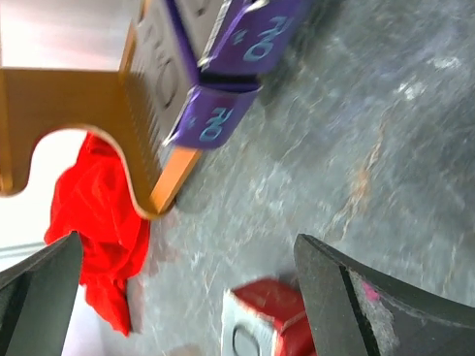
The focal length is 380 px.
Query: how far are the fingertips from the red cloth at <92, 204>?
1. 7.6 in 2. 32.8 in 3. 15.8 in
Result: 3.
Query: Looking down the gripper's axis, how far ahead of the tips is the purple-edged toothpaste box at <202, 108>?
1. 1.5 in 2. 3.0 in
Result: 2.
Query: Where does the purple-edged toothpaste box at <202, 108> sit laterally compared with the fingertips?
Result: 0.3 in to the right.
